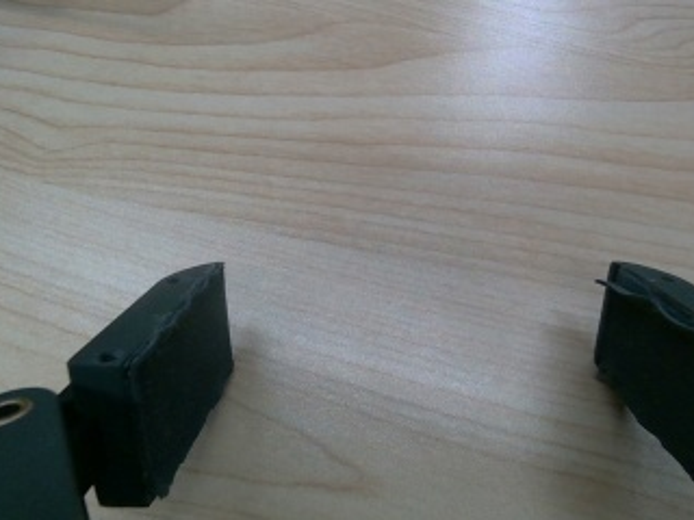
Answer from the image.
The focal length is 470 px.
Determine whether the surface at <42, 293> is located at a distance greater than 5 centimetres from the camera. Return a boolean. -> true
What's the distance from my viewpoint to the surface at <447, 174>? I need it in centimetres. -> 12.6 centimetres
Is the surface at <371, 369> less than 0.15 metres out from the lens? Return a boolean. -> true
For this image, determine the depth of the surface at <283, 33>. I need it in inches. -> 6.2 inches
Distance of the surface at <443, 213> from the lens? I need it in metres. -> 0.120 metres
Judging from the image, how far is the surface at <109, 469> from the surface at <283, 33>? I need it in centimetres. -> 14.1 centimetres
